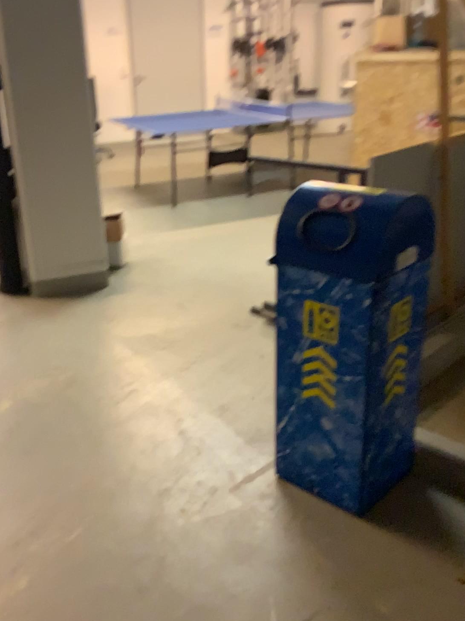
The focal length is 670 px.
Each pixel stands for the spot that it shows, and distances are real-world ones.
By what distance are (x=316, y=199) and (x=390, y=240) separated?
0.90 feet

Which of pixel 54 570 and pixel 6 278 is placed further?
pixel 6 278

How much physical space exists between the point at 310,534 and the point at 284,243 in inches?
38.2

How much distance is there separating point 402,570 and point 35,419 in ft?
5.50

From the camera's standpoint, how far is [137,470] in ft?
8.54

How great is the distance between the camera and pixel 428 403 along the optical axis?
307cm

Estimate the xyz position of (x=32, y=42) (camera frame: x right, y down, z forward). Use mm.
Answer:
(-1164, -1559, 3796)

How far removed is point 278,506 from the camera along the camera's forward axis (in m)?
2.40

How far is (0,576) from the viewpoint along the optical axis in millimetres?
2094

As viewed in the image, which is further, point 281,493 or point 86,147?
point 86,147

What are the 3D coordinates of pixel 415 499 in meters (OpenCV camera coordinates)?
(0.65, 0.68, 2.44)

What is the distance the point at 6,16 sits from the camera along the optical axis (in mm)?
3668

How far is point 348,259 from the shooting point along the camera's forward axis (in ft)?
6.68

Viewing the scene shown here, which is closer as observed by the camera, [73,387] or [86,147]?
[73,387]

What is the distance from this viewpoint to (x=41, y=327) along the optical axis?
3.95 meters

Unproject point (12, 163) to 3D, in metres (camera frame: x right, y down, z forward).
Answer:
(-1.33, -0.89, 3.99)

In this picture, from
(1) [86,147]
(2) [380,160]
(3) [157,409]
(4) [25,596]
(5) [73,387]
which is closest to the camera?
(4) [25,596]

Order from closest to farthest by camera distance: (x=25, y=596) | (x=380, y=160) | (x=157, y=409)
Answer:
(x=25, y=596) → (x=157, y=409) → (x=380, y=160)

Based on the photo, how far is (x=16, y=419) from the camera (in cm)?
298

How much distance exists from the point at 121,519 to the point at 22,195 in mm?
2405

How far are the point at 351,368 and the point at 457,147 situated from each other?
2.27 meters

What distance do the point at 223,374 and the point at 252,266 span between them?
1.73 meters

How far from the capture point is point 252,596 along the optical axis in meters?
2.02
